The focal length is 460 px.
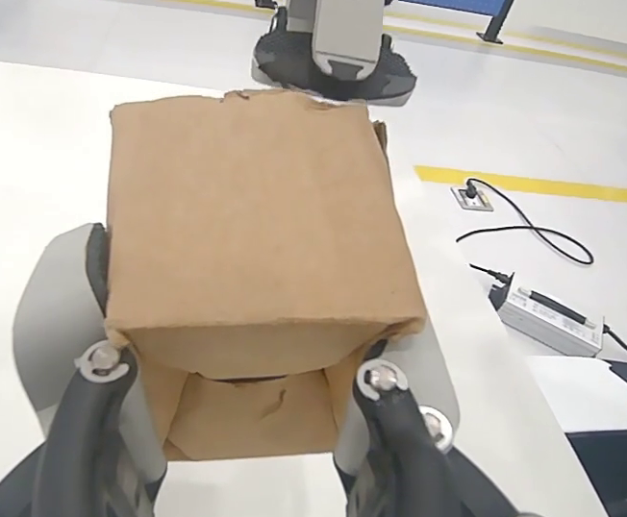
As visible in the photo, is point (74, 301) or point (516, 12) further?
point (516, 12)

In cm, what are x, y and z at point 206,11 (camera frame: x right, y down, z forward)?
(-61.3, -143.1, 260.2)

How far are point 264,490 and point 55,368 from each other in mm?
175

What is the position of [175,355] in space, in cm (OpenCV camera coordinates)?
(-2.9, 2.0, 9.4)

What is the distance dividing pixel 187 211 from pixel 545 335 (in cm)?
131.6

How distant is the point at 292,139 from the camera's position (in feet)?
0.41

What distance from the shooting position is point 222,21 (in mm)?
2537

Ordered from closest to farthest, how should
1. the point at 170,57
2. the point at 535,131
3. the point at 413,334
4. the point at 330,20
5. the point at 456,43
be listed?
the point at 413,334 → the point at 330,20 → the point at 170,57 → the point at 535,131 → the point at 456,43

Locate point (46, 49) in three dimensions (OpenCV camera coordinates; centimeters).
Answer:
(-114.9, -91.4, 185.0)

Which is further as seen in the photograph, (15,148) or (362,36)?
(15,148)

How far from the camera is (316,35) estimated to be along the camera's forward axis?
154 millimetres

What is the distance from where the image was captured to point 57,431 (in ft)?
0.23

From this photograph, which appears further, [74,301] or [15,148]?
[15,148]

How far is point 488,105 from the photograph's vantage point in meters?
2.35

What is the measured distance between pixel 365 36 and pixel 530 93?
278.2cm

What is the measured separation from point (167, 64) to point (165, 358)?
2.14 metres

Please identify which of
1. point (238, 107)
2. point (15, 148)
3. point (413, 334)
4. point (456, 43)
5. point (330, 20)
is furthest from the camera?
point (456, 43)

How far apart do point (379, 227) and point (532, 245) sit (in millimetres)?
1618

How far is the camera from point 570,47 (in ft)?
10.79

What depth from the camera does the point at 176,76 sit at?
1879mm

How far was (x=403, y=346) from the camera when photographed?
0.333ft

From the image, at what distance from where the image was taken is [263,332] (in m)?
0.09

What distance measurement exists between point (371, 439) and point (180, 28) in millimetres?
2639
